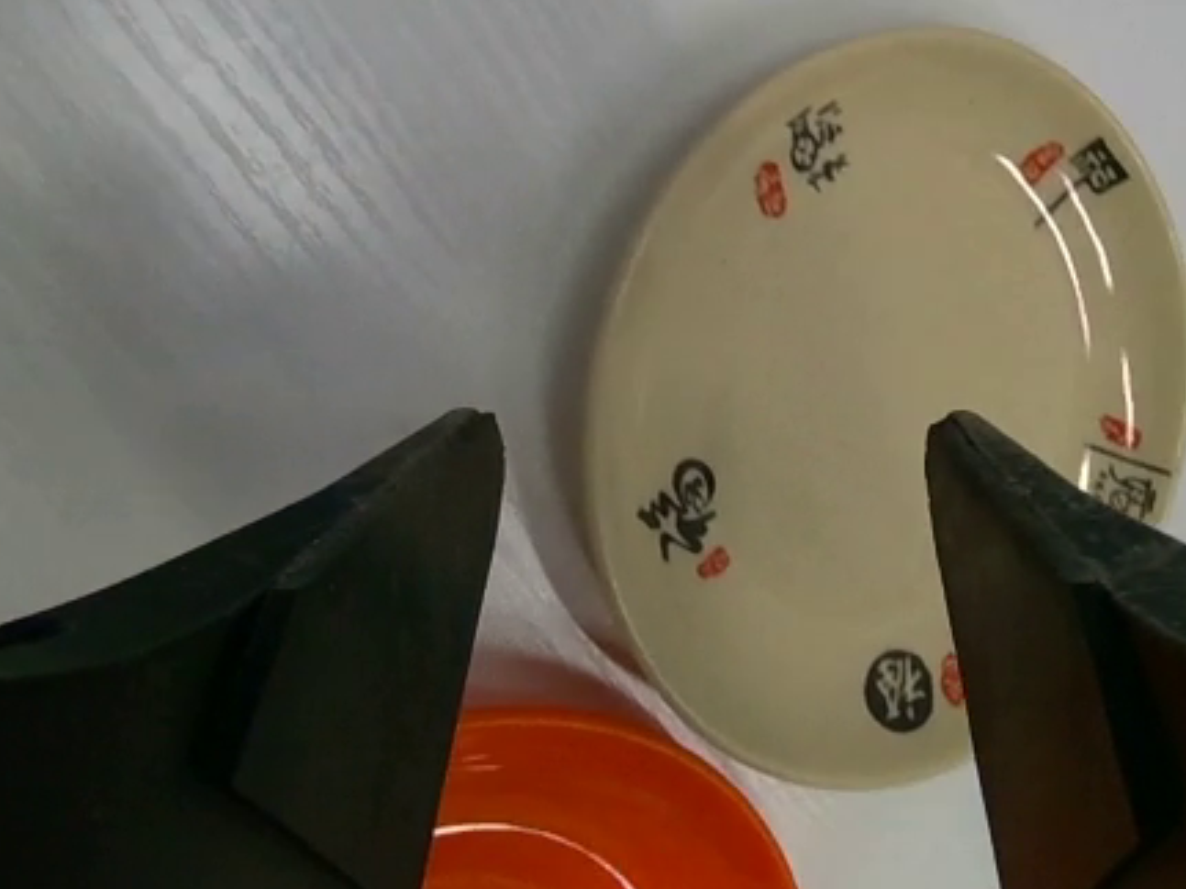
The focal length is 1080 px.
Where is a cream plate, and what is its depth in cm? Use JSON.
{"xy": [917, 232], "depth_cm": 22.1}
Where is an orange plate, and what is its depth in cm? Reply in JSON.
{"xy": [593, 840], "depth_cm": 18.7}
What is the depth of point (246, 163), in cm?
16.0
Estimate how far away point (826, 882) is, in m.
0.227
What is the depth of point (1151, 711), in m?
0.072
